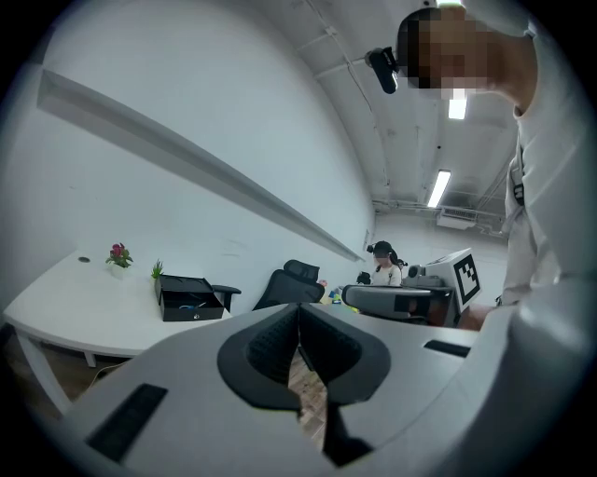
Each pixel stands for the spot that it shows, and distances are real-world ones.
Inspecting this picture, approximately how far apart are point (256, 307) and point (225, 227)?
727 mm

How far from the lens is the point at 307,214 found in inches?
51.95

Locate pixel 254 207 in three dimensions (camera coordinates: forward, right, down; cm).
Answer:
(103.8, -34.3, -22.8)

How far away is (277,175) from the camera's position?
96.8 centimetres

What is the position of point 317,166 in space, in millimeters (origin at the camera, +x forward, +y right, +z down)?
(1349, 192, -729)

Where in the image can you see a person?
(384, 265)

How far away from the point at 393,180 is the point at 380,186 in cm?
34.1

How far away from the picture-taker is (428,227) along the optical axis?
11.091ft

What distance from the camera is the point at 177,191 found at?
0.617m

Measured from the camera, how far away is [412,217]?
3664 millimetres

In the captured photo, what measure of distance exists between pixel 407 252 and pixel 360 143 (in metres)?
3.340

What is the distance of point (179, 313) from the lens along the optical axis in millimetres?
362

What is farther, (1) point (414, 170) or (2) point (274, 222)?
(1) point (414, 170)

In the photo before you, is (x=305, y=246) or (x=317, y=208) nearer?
(x=317, y=208)

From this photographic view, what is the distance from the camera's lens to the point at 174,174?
0.584m

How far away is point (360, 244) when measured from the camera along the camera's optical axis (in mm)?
3144

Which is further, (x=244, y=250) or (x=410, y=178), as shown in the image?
(x=410, y=178)

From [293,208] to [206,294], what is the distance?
0.877 metres
